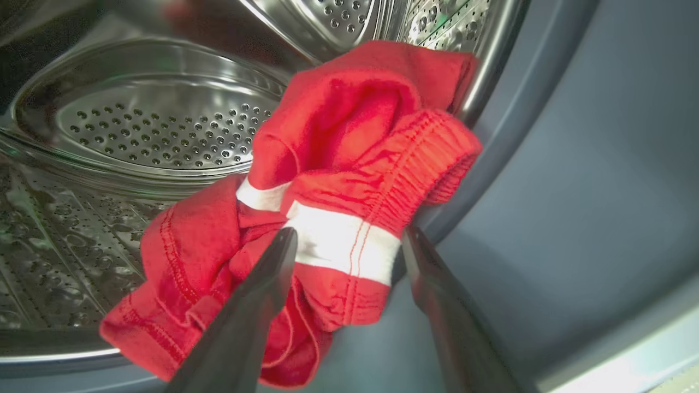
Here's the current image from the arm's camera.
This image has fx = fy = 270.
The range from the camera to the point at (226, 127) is 35.9 centimetres.
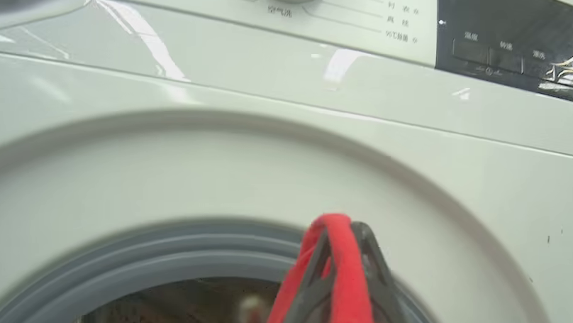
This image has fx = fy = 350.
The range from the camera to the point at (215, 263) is 19.2 centimetres.
